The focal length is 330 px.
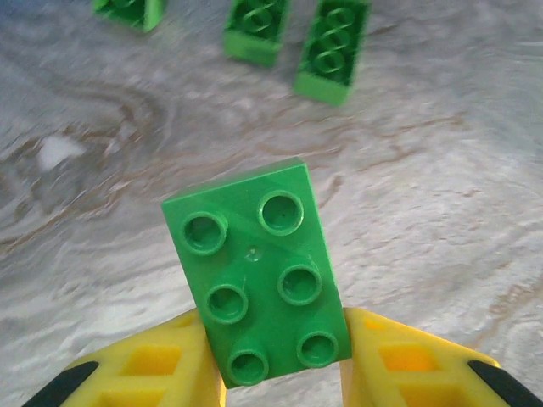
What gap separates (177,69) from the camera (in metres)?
0.195

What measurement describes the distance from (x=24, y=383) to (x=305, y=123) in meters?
0.190

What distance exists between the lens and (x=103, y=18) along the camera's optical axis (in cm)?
19.6

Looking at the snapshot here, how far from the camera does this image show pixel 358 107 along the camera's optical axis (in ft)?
0.685

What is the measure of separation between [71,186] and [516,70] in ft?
0.981

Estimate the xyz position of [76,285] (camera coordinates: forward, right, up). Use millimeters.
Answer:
(160, -96, -39)

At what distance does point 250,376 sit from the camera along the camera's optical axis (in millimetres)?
74

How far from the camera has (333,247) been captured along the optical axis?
0.185 metres

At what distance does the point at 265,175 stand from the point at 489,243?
18.9 cm

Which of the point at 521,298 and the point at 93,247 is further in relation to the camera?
the point at 521,298

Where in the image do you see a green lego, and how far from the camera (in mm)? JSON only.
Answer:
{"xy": [259, 281], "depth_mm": 72}

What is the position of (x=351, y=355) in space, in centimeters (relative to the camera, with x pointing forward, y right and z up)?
(7.3, 1.7, -3.3)

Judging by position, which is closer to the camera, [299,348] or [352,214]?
[299,348]

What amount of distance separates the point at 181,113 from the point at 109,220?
0.232ft

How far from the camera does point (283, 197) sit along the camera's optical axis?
0.070 meters

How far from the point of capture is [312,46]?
0.627 ft

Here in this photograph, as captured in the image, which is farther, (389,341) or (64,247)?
(64,247)

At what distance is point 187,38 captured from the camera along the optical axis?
0.661 ft
